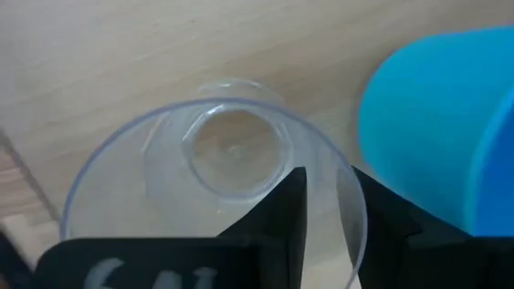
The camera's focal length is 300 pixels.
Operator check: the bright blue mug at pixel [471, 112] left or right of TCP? right
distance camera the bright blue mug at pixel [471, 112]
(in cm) 7 cm
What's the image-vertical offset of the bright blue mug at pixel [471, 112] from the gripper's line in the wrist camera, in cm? up: 3 cm
